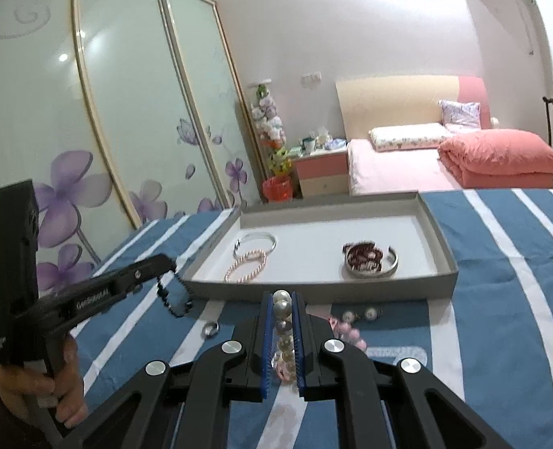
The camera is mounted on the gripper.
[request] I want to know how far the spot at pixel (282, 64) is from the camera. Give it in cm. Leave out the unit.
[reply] 195.8
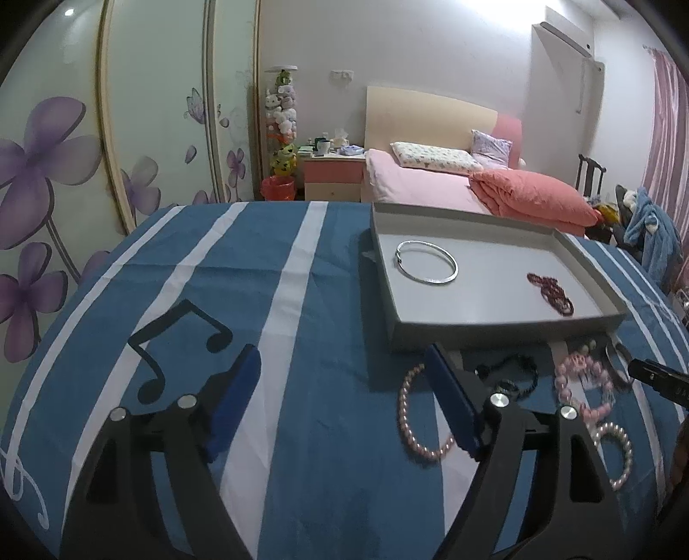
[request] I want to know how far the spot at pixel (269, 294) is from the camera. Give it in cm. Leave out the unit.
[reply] 23.7
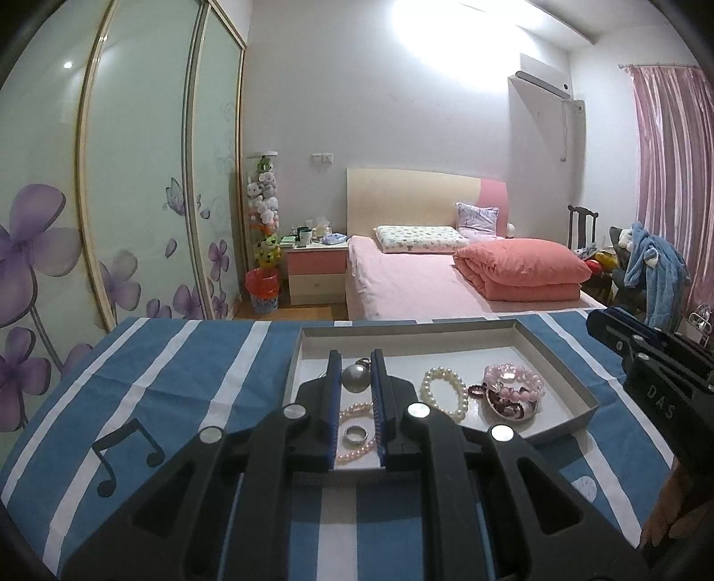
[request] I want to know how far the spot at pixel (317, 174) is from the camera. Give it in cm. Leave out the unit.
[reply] 207.2
